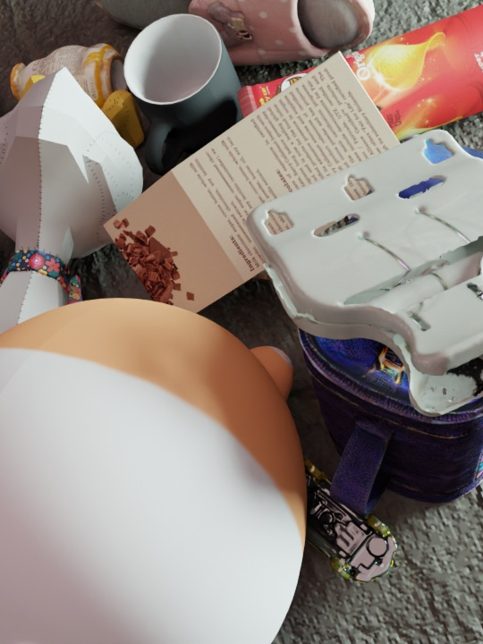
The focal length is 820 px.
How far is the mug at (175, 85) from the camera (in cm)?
70.1
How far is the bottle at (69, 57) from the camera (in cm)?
77.2
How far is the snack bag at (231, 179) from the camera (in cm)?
60.1
